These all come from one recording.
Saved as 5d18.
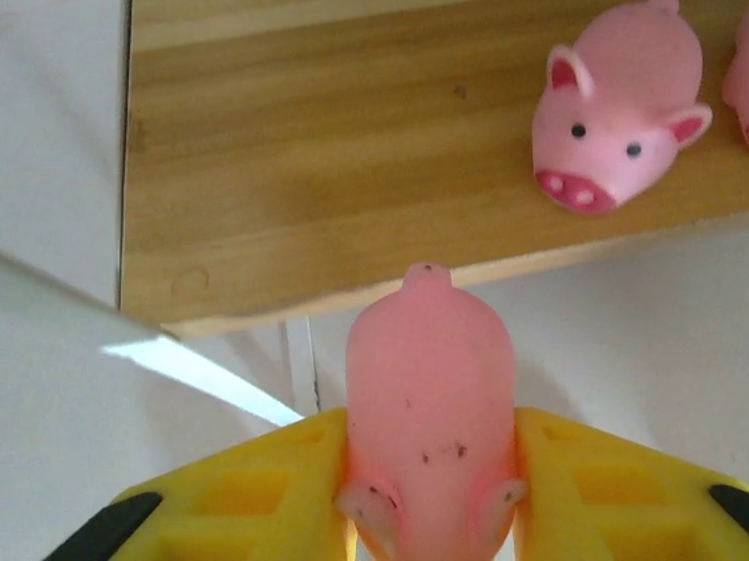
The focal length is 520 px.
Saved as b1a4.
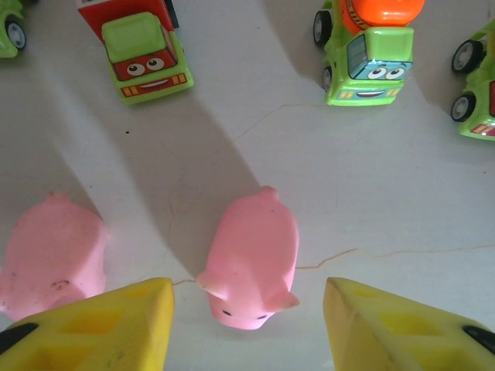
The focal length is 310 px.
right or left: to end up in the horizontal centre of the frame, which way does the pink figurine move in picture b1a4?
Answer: right
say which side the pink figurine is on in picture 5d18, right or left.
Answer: right
